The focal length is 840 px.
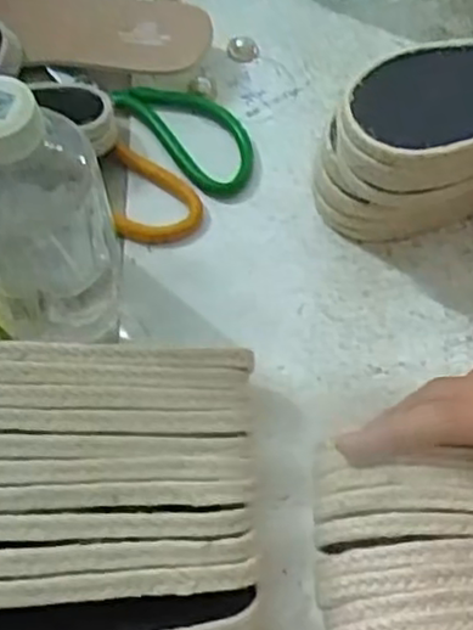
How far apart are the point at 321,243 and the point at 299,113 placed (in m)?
0.096

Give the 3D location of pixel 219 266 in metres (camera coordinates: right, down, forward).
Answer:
(-0.010, -0.029, 0.499)

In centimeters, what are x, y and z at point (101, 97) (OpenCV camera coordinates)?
(-8.2, -13.2, 50.5)

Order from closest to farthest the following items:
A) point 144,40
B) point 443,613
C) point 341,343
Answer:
1. point 443,613
2. point 341,343
3. point 144,40

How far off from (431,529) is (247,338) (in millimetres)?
156

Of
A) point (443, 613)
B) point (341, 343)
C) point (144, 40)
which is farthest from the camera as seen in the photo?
point (144, 40)

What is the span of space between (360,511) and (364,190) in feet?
0.558

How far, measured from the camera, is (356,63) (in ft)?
1.823

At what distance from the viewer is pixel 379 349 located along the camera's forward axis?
47.6cm

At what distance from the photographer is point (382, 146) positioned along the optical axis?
406 millimetres

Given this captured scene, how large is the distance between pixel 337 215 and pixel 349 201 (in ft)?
0.072

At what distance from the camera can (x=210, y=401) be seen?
1.336 feet

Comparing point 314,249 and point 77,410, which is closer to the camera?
point 77,410

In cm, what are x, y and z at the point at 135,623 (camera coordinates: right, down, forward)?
(-4.2, 13.0, 36.7)

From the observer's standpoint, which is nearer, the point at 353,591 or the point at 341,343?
the point at 353,591

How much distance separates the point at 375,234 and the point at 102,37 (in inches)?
8.48

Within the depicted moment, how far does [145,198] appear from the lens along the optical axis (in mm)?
518

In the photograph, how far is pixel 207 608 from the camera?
0.377m

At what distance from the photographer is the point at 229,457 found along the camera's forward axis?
0.404 meters

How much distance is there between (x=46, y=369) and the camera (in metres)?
0.387

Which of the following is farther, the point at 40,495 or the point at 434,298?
the point at 434,298

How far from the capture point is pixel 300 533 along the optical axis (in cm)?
44.2

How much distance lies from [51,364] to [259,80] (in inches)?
10.03
